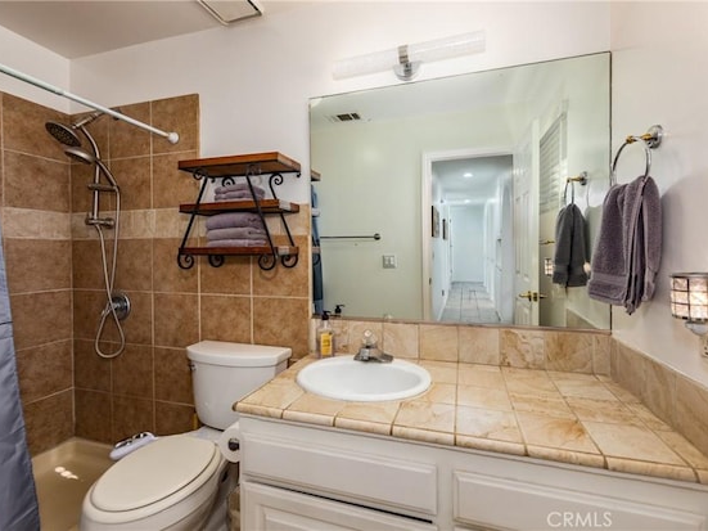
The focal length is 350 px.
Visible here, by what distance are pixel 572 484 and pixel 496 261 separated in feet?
2.69

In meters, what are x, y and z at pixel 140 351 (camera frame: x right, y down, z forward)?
(-1.14, 0.46, 1.90)

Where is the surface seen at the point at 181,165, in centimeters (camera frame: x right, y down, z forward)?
(-78, -46, 161)

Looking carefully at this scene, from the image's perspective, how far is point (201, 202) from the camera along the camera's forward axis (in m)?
1.74

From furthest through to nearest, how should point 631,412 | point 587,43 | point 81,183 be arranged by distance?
point 81,183 → point 587,43 → point 631,412

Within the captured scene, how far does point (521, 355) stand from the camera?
1.32 m

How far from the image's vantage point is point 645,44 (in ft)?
3.25

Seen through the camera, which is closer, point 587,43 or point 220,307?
point 587,43

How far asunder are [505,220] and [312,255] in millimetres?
839

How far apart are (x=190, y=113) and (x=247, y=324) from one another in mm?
1087

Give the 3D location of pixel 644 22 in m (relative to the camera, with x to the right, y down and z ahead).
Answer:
(0.85, -0.71, 1.00)

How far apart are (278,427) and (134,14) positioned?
1.91m

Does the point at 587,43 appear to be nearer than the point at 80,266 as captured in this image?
Yes

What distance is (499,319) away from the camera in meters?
1.37

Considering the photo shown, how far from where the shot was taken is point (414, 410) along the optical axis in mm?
985

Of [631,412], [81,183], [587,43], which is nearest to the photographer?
[631,412]

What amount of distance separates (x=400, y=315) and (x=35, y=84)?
5.16ft

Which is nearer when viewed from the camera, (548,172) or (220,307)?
(548,172)

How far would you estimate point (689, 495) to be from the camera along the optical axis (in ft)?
2.33

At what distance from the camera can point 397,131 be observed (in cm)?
149

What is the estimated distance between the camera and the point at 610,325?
123cm

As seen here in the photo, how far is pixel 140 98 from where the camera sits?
6.15ft

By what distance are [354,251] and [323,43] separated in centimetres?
92
